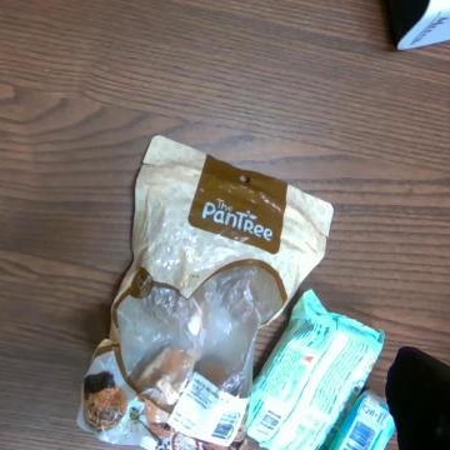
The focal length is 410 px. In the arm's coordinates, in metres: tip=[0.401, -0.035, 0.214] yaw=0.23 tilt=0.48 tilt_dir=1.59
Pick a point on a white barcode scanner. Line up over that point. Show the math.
White barcode scanner: at (429, 20)
Spot straight below the gripper: (144, 276)
Gap right in the image ≈ 0.201 m
Gap up in the image ≈ 0.184 m
Image right, in the arm's axes = (cos(yaw), sin(yaw)) = (cos(0.23), sin(0.23)) = (0.974, 0.228)
Image up, in the arm's axes = (-sin(yaw), cos(yaw)) = (-0.228, 0.974)
Move = gap right × image right + gap up × image up = 0.201 × (0.974, 0.228) + 0.184 × (-0.228, 0.974) = (0.154, 0.225) m
New position = tip + move = (0.401, -0.035) + (0.154, 0.225) = (0.555, 0.190) m
Distance to move = √(0.154² + 0.225²) = 0.273 m
Already lined up (within 0.02 m)? 0.273 ≥ 0.02, so no
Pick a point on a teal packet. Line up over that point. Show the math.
Teal packet: at (326, 351)
Spot straight below the gripper: (144, 276)
Gap right in the image ≈ 0.135 m
Gap up in the image ≈ -0.056 m
Image right, in the arm's axes = (cos(yaw), sin(yaw)) = (cos(0.23), sin(0.23)) = (0.974, 0.228)
Image up, in the arm's axes = (-sin(yaw), cos(yaw)) = (-0.228, 0.974)
Move = gap right × image right + gap up × image up = 0.135 × (0.974, 0.228) + (-0.056) × (-0.228, 0.974) = (0.144, -0.024) m
New position = tip + move = (0.401, -0.035) + (0.144, -0.024) = (0.545, -0.059) m
Distance to move = √(0.144² + (-0.024)²) = 0.146 m
Already lined up (within 0.02 m)? 0.146 ≥ 0.02, so no
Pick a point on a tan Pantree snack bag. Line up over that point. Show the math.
Tan Pantree snack bag: at (231, 229)
Spot straight below the gripper: (144, 276)
Gap right in the image ≈ 0.060 m
Gap up in the image ≈ 0.034 m
Image right, in the arm's axes = (cos(yaw), sin(yaw)) = (cos(0.23), sin(0.23)) = (0.974, 0.228)
Image up, in the arm's axes = (-sin(yaw), cos(yaw)) = (-0.228, 0.974)
Move = gap right × image right + gap up × image up = 0.060 × (0.974, 0.228) + 0.034 × (-0.228, 0.974) = (0.051, 0.047) m
New position = tip + move = (0.401, -0.035) + (0.051, 0.047) = (0.452, 0.012) m
Distance to move = √(0.051² + 0.047²) = 0.069 m
Already lined up (within 0.02 m)? 0.069 ≥ 0.02, so no
